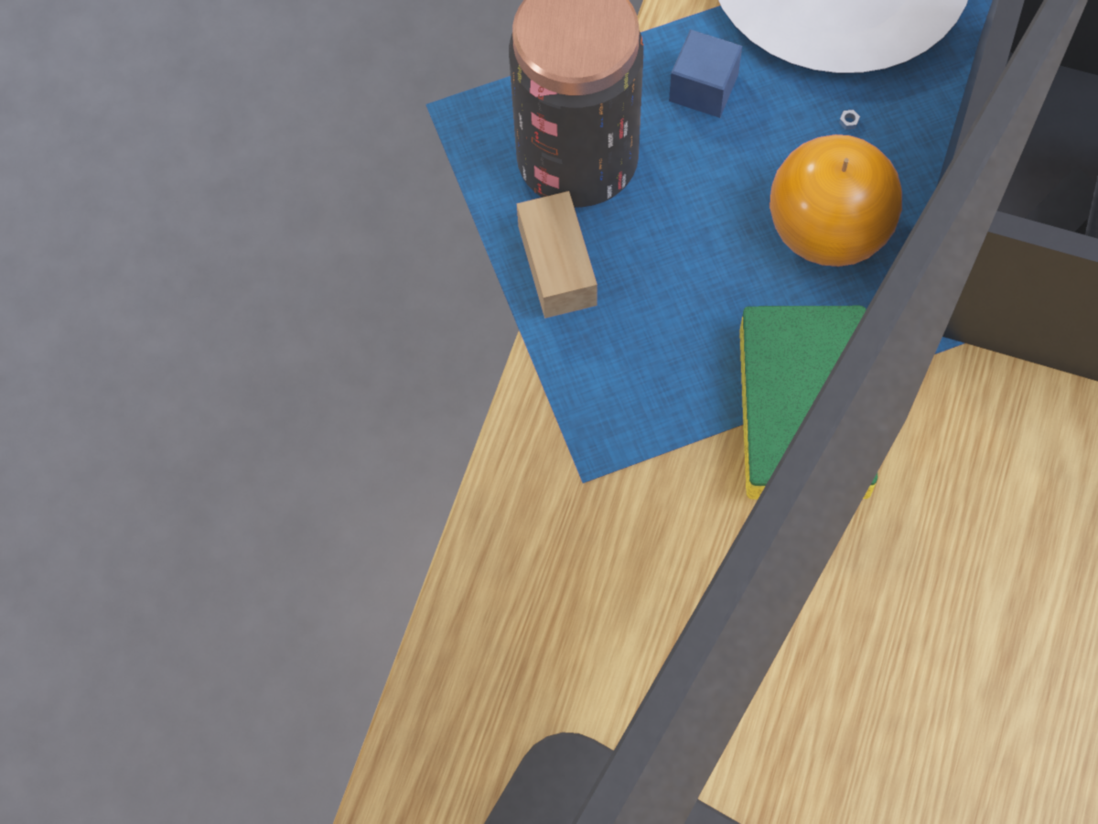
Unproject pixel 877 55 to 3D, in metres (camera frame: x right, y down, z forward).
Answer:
(0.188, -0.205, 1.020)

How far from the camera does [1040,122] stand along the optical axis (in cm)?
101.2

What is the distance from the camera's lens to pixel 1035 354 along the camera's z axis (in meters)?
0.949

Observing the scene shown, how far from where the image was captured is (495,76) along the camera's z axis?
202.3cm

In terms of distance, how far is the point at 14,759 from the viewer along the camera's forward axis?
173.5 cm

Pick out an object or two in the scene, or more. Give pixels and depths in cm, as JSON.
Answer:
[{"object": "jar", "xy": [576, 96], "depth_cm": 89.7}, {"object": "cube", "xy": [705, 73], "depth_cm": 99.6}]

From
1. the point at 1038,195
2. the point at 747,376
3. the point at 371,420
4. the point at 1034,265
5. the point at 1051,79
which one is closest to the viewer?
the point at 1051,79

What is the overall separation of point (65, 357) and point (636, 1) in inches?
30.04

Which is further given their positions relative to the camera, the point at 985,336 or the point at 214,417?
the point at 214,417

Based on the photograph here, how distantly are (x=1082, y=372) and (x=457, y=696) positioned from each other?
14.74 inches

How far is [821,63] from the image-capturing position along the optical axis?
3.336ft

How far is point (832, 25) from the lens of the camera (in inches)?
40.91

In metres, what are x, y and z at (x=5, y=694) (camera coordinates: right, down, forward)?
(-0.538, 0.280, 1.760)

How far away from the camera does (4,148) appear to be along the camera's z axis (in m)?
2.001

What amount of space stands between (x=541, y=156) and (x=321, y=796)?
3.082 feet

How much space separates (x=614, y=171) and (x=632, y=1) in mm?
1143

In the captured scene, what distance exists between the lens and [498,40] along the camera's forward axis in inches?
80.37

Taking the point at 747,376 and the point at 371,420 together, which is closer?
the point at 747,376
